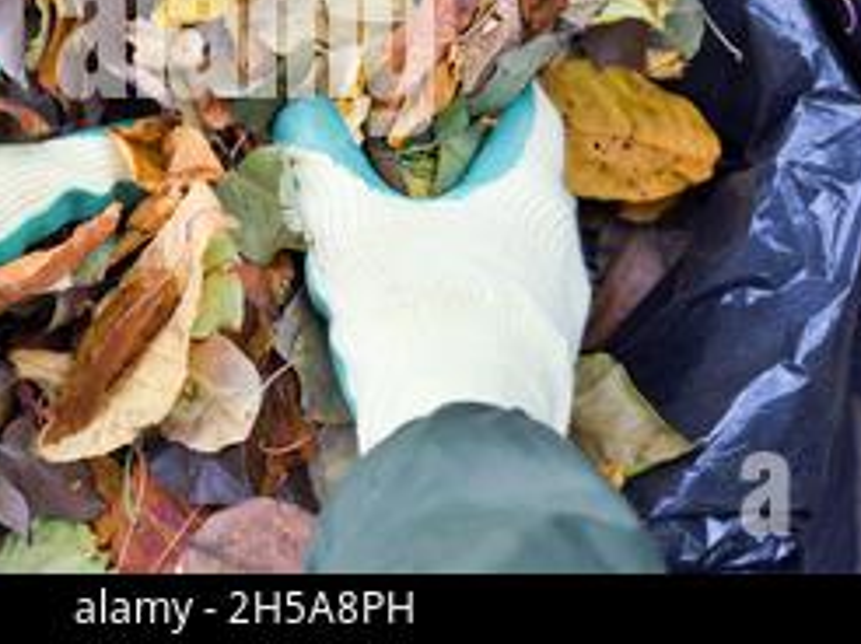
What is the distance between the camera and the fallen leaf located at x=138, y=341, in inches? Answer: 44.1
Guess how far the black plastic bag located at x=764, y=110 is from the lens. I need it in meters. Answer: 1.161
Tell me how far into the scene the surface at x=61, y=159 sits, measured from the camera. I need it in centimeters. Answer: 114.6
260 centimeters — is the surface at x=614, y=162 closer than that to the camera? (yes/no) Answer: Yes
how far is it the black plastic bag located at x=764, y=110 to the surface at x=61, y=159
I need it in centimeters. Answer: 29.8
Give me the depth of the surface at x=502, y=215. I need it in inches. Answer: 43.7
